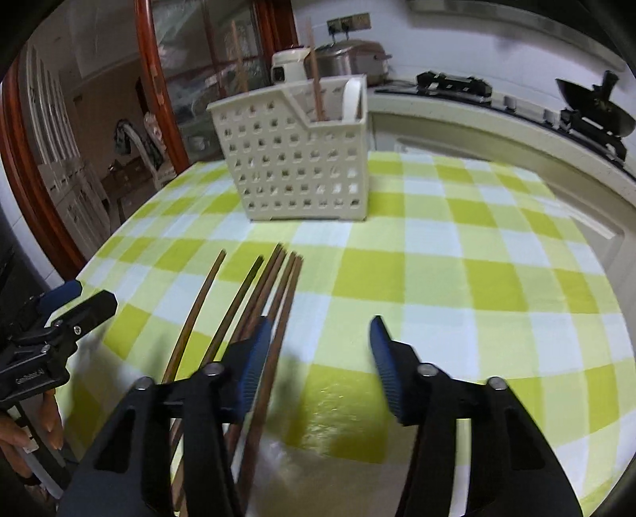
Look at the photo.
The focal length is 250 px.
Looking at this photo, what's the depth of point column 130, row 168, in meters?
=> 4.005 metres.
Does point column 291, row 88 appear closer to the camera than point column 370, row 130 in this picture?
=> Yes.
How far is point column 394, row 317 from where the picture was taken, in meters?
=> 0.171 metres.
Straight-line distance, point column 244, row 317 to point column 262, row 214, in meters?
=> 0.137 metres.
